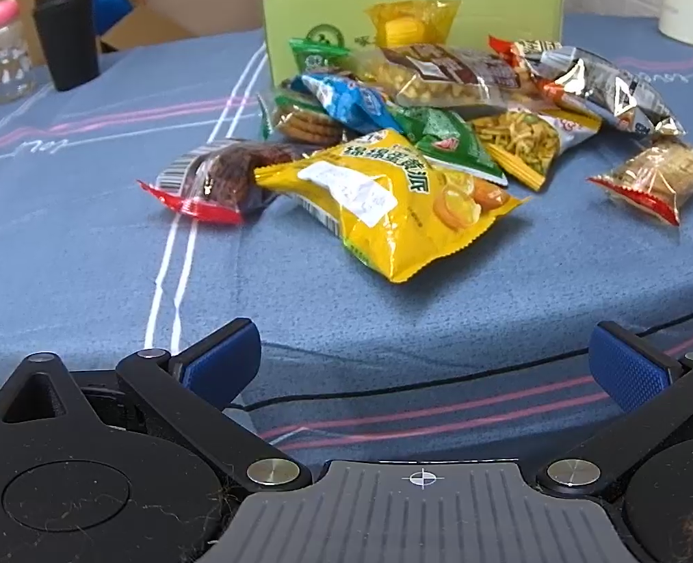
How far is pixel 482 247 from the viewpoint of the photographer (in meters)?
0.244

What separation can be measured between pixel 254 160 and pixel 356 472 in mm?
240

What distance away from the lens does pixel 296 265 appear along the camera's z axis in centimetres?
24.9

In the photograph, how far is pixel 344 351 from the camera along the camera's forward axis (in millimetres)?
212

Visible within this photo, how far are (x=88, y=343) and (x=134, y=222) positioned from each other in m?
0.098

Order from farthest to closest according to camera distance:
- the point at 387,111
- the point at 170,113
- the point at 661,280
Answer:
the point at 170,113
the point at 387,111
the point at 661,280

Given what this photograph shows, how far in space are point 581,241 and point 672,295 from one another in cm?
5.6

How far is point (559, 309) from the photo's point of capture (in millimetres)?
209

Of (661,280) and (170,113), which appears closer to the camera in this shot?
(661,280)

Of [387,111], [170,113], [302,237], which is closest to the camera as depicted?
[302,237]

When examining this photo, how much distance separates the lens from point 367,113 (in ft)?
0.998

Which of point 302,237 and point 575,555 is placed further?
point 302,237

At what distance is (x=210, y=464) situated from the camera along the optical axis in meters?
0.072

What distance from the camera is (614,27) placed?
0.570 m

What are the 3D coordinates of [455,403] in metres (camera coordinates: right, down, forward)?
(0.047, 0.055, 0.221)

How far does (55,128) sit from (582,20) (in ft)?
2.278

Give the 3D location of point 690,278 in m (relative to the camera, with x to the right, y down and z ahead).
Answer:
(0.165, 0.004, 0.207)

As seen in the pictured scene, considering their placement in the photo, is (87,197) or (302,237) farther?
(87,197)

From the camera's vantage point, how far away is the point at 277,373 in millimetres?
216

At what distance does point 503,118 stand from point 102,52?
68.0cm

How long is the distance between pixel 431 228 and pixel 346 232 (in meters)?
0.039

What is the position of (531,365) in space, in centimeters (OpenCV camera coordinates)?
(8.1, 3.9, 21.6)

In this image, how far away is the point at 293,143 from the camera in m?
0.323
